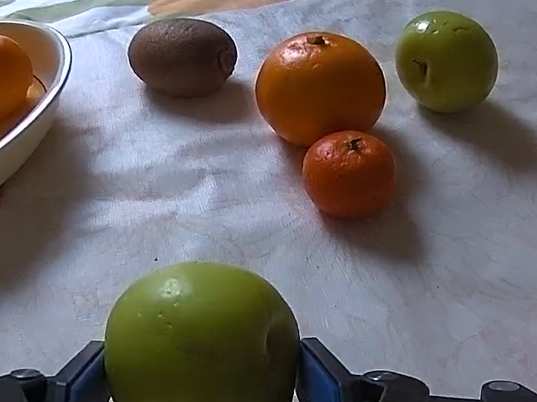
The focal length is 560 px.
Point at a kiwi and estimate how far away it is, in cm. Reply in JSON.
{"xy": [183, 55], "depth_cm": 28.7}
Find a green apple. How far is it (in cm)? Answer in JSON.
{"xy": [203, 359], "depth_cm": 11.8}
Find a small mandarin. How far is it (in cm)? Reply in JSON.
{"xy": [347, 173], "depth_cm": 21.0}
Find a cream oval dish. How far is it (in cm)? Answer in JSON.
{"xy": [7, 148], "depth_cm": 22.9}
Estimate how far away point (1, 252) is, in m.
0.231
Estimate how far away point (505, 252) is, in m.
0.202
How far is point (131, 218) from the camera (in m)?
0.237
